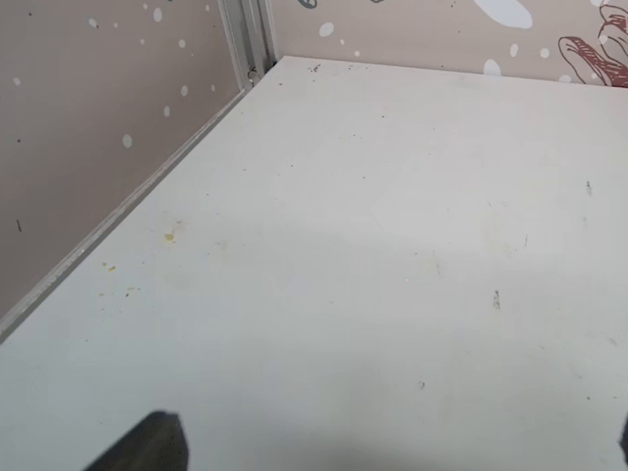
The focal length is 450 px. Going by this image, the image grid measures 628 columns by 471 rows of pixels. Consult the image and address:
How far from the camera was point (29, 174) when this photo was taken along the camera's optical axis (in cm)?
34.9

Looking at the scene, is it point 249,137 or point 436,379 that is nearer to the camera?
point 436,379

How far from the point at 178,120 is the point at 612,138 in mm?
390

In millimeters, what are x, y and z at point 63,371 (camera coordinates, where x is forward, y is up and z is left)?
(256, -58, 115)

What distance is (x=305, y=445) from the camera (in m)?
0.205

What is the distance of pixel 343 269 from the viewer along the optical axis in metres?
0.267

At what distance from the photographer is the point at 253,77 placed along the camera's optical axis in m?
0.529

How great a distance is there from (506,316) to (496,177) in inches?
4.42

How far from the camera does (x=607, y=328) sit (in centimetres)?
20.9

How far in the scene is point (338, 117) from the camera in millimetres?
385

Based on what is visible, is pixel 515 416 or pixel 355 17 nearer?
pixel 515 416

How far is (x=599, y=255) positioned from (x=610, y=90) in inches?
8.13

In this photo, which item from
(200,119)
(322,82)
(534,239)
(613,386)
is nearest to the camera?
(613,386)

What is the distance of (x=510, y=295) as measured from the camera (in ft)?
0.767

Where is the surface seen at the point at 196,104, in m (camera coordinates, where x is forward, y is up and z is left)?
(0.478, 0.125, 0.113)

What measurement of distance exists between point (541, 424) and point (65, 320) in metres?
0.243

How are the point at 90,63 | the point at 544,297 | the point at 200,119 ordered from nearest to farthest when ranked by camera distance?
the point at 544,297 → the point at 90,63 → the point at 200,119

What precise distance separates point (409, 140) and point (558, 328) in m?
0.182

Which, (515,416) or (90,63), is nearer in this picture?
(515,416)

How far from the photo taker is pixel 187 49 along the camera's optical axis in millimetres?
454

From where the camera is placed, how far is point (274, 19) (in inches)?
20.17

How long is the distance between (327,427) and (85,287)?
0.165m

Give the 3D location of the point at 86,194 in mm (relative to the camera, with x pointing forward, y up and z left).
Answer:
(391, 33, 169)
